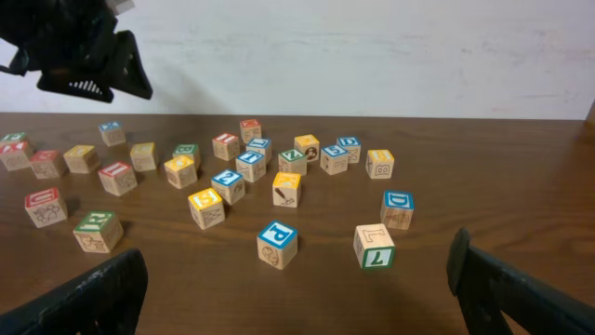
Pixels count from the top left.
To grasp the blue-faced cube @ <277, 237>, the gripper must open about 4.2 cm.
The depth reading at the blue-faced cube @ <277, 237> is 28.8 cm.
